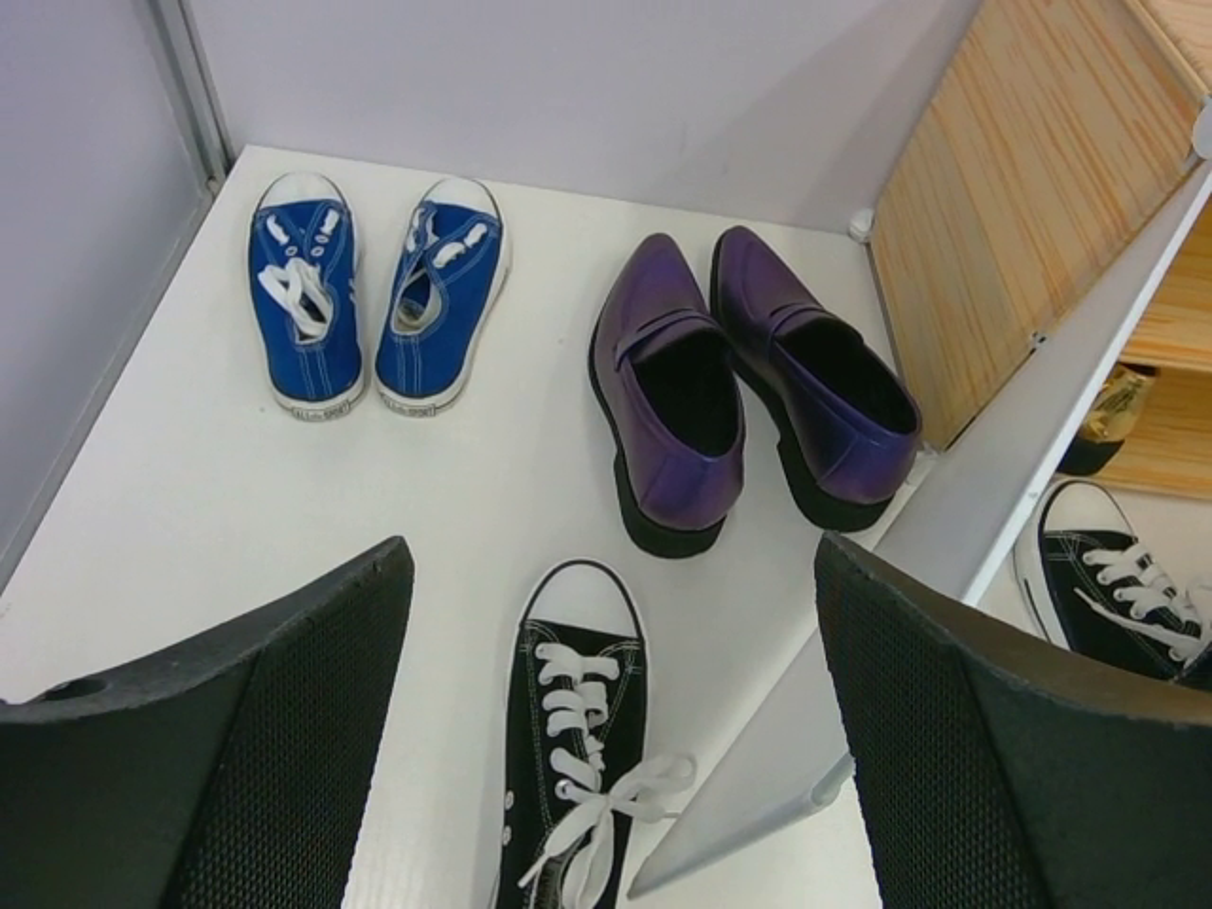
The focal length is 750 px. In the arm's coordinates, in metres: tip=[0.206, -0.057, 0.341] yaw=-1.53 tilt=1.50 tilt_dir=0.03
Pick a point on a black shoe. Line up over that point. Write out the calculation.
Black shoe: pixel (578, 784)
Spot straight below the gripper: (519, 813)
Offset right in the image ≈ 0.029 m
Offset up in the image ≈ 0.012 m
Image right, in the arm's axes = (cos(yaw), sin(yaw)) = (cos(-1.53), sin(-1.53)) = (0.041, -0.999)
Image up, in the arm's axes = (-sin(yaw), cos(yaw)) = (0.999, 0.041)
Move = offset right × image right + offset up × image up = 0.029 × (0.041, -0.999) + 0.012 × (0.999, 0.041) = (0.013, -0.028) m
Target = tip + move = (0.206, -0.057) + (0.013, -0.028) = (0.219, -0.085) m
Distance to move = √(0.013² + (-0.028)²) = 0.031 m
Lined up already (within 0.02 m)? 0.031 ≥ 0.02, so no
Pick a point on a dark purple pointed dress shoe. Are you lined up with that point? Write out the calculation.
Dark purple pointed dress shoe: pixel (663, 379)
Spot straight below the gripper: (519, 813)
Offset right in the image ≈ 0.080 m
Offset up in the image ≈ 0.278 m
Image right, in the arm's axes = (cos(yaw), sin(yaw)) = (cos(-1.53), sin(-1.53)) = (0.041, -0.999)
Image up, in the arm's axes = (-sin(yaw), cos(yaw)) = (0.999, 0.041)
Move = offset right × image right + offset up × image up = 0.080 × (0.041, -0.999) + 0.278 × (0.999, 0.041) = (0.281, -0.069) m
Target = tip + move = (0.206, -0.057) + (0.281, -0.069) = (0.487, -0.126) m
Distance to move = √(0.281² + (-0.069)²) = 0.289 m
Lined up (within 0.02 m)? 0.289 ≥ 0.02, so no
